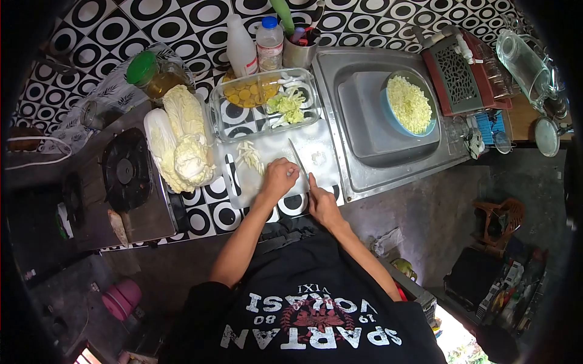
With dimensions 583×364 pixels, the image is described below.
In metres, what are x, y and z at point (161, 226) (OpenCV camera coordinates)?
(-0.344, 0.114, 0.394)

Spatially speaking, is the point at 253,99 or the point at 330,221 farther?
the point at 253,99

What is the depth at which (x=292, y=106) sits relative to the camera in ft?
1.575

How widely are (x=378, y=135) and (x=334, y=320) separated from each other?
49.1cm

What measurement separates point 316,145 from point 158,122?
42.2 centimetres

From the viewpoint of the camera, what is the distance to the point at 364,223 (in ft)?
4.636

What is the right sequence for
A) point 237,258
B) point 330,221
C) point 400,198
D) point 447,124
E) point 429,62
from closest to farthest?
point 237,258 → point 330,221 → point 429,62 → point 447,124 → point 400,198

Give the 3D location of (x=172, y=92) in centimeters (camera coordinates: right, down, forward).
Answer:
(-28.1, -21.1, 33.5)

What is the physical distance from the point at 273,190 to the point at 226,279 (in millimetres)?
231

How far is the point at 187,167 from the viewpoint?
32.8cm

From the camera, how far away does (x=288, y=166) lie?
0.482 m

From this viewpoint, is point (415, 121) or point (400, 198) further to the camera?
point (400, 198)

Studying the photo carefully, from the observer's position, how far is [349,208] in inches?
56.70

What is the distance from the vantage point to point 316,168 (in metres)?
0.537

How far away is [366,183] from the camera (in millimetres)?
550

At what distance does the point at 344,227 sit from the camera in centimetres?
43.0

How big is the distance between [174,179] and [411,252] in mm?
1998

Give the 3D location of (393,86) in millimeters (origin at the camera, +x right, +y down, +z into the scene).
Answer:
(295, -282, 435)

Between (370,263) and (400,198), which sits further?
(400,198)

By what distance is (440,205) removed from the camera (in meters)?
1.457

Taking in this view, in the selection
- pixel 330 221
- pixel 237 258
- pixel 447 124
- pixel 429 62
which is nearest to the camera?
pixel 237 258

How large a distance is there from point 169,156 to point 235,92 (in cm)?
27.2

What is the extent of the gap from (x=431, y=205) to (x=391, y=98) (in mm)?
1536
